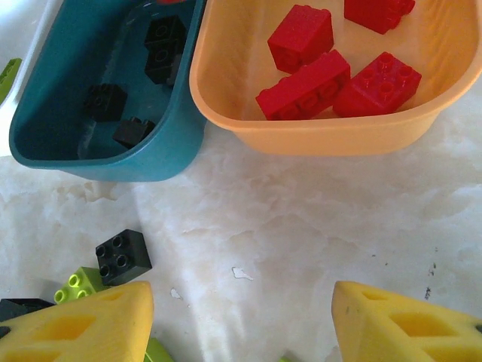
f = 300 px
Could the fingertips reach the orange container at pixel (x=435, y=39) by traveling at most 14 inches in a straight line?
Yes

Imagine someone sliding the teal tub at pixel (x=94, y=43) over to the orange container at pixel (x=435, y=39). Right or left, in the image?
Right

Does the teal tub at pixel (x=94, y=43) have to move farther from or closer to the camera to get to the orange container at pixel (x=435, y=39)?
Closer

